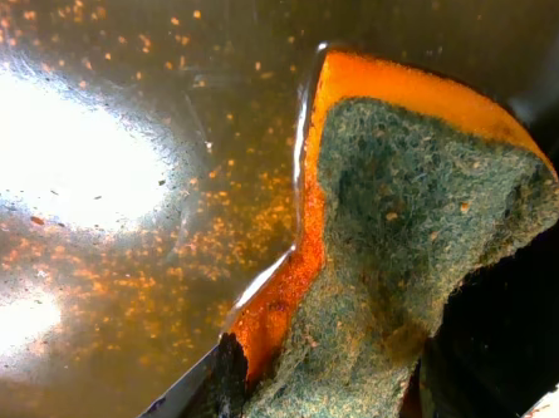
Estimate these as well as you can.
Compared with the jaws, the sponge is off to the right.
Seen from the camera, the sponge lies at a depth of 75 millimeters.
